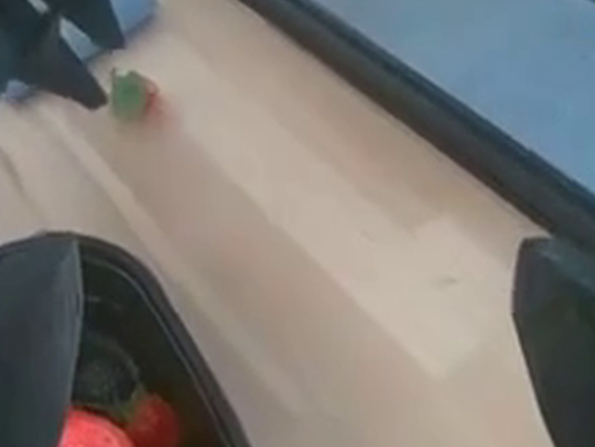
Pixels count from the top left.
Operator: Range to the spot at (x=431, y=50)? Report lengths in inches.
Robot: 76.4
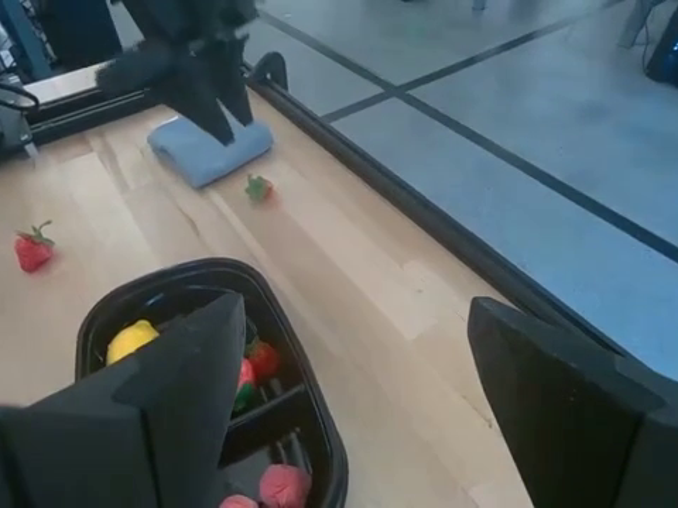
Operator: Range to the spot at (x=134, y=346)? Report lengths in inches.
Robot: 13.4
